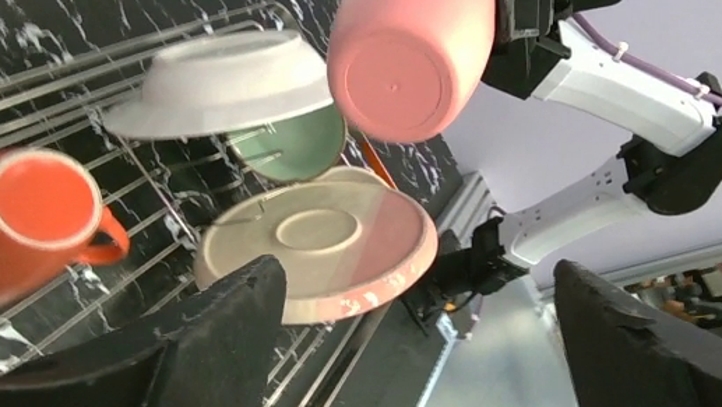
* **forward reach from the gripper tips to the white plate at pixel (226, 83):** 224 millimetres.
* **the cup at pixel (411, 44) camera depth:** 196 millimetres.
* **the pale green bowl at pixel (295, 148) L/R of the jaws:** Left.
* **the mug at pixel (41, 209) fingertip range:** 249 millimetres.
